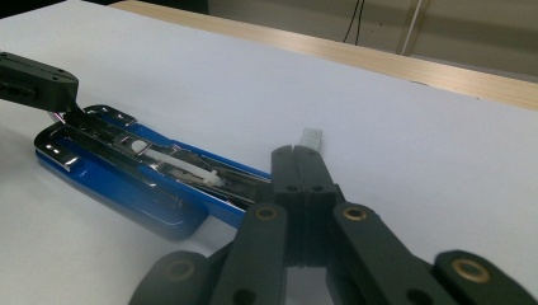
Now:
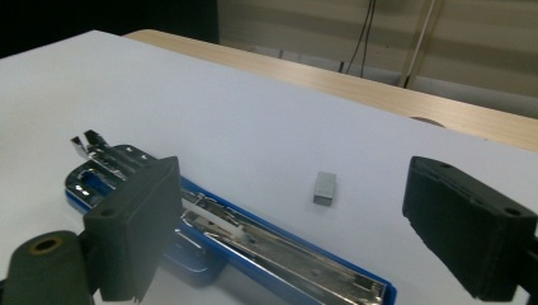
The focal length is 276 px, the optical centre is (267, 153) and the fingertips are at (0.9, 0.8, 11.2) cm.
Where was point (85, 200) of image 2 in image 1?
[56, 158]
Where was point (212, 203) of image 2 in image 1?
[188, 154]
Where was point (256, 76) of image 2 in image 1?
[246, 41]
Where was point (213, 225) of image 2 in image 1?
[187, 174]
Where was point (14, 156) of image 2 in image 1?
out of view
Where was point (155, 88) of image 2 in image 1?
[136, 53]
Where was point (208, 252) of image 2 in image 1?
[185, 204]
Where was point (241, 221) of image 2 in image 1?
[218, 168]
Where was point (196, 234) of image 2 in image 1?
[170, 183]
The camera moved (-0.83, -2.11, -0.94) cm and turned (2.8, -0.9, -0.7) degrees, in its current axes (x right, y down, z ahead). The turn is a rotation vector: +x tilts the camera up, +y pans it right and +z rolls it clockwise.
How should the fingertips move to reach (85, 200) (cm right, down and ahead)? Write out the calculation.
Match in image 1: (56, 158)
Lens distortion: small
Corrected for the turn = (56, 158) rotated by (-2.8, 0.9, 0.7) degrees = (62, 169)
Shift in y = 169 − 200 = -31 px
Pixels from centre = 169 − 153 = 16 px
Depth = (focal length × move down − pixels from centre × move ahead) ÷ shift = (276 × (-2.11) − 16 × (-0.94)) ÷ (-31) = (-582.36 − (-15.04)) ÷ (-31) = -567.32 ÷ (-31) = 18.3 cm
Right of the camera = (x − centre x) × depth ÷ focal length = (85 − 267) × 18.3 ÷ 276 = -12.1 cm
Down from the camera = (y − centre y) × depth ÷ focal length = (200 − 153) × 18.3 ÷ 276 = 3.1 cm
Offset = (right, down, depth) − fingertips = (-12.1, 3.1, 18.3) − (0.9, 0.8, 11.2) = (-13.0, 2.3, 7.1) cm
Is that point where the fingertips would close? no
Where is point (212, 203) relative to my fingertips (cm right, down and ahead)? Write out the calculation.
Match in image 1: (188, 154)
Lens distortion: small
Corrected for the turn = (188, 154) rotated by (-2.8, 0.9, 0.7) degrees = (192, 167)
Shift in y = 167 − 203 = -36 px
Pixels from centre = 167 − 153 = 14 px
Depth = (focal length × move down − pixels from centre × move ahead) ÷ shift = (276 × (-2.11) − 14 × (-0.94)) ÷ (-36) = (-582.36 − (-13.16)) ÷ (-36) = -569.2 ÷ (-36) = 15.8 cm
Right of the camera = (x − centre x) × depth ÷ focal length = (212 − 267) × 15.8 ÷ 276 = -3.1 cm
Down from the camera = (y − centre y) × depth ÷ focal length = (203 − 153) × 15.8 ÷ 276 = 2.9 cm
Offset = (right, down, depth) − fingertips = (-3.1, 2.9, 15.8) − (0.9, 0.8, 11.2) = (-4.0, 2.1, 4.6) cm
Is that point where the fingertips would close? no
